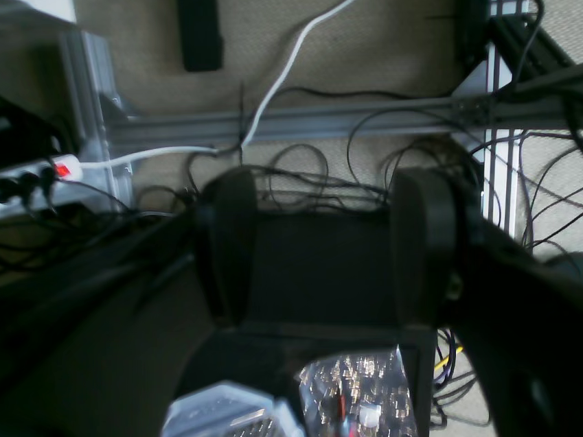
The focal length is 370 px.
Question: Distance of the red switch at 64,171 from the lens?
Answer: About 72.9 cm

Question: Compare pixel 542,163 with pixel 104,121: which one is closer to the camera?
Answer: Pixel 542,163

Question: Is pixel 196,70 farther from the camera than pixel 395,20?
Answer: Yes

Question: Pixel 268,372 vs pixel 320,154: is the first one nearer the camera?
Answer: Yes

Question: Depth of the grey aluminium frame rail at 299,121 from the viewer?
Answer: About 75.0 cm

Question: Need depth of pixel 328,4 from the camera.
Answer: About 71.0 cm

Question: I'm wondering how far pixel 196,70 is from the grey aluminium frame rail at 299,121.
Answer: About 24.1 cm

